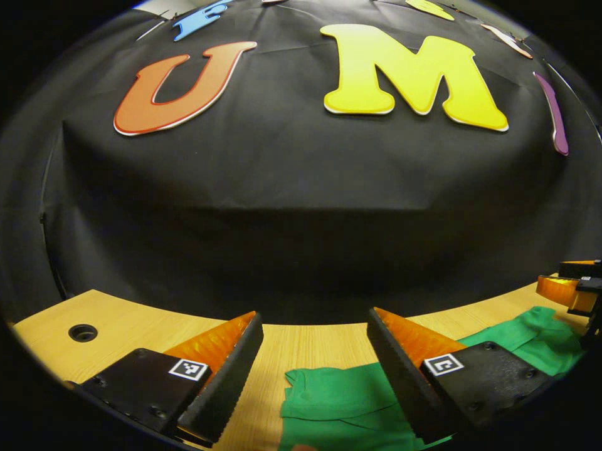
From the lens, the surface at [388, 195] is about 25 cm away.
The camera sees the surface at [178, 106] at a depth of 25 cm.
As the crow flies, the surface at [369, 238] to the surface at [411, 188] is 10 cm.
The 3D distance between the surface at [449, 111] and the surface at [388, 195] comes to 22 cm.
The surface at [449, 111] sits 21 cm from the camera.
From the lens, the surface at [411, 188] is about 25 cm away.
